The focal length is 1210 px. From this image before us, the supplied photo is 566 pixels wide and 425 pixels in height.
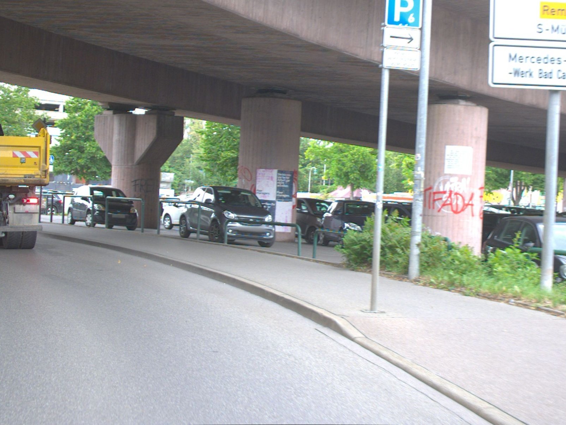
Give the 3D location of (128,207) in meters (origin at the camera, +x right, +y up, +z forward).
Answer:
(-5.24, 0.19, 41.04)

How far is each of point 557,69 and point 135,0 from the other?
12.5m

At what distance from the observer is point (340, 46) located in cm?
2969

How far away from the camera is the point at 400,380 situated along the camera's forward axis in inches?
380

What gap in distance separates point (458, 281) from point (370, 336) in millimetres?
6096

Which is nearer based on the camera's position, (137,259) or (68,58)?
(137,259)

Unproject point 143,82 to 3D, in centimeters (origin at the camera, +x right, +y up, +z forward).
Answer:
(-540, 498, 4682)

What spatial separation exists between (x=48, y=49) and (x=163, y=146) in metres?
7.22

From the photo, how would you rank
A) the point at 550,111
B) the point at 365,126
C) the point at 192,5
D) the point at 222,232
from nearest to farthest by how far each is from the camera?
the point at 192,5 → the point at 222,232 → the point at 550,111 → the point at 365,126

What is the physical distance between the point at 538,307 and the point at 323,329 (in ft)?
11.1

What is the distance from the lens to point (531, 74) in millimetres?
16446

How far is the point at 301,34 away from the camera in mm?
28386

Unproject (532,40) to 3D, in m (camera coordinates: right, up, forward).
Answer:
(3.40, 2.32, 16.49)

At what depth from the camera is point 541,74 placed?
16484 mm

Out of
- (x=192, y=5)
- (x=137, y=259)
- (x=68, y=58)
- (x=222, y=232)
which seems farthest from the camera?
(x=68, y=58)

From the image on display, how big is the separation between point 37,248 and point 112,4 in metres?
5.72

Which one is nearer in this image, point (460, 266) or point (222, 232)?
point (460, 266)

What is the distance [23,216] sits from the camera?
26799 mm

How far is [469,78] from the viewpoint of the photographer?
34.2 m

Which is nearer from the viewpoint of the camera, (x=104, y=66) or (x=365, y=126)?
(x=104, y=66)

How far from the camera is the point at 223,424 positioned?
7842 millimetres

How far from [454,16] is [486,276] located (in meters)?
17.2

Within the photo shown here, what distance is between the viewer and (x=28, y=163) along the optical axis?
26057 millimetres
